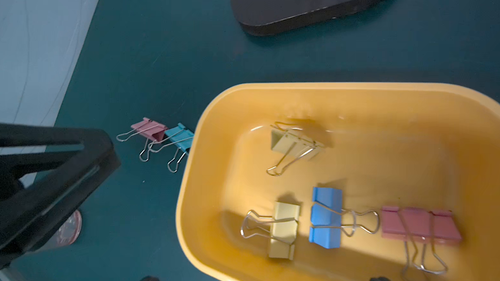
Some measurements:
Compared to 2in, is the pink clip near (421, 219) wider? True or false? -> False.
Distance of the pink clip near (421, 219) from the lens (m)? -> 0.181
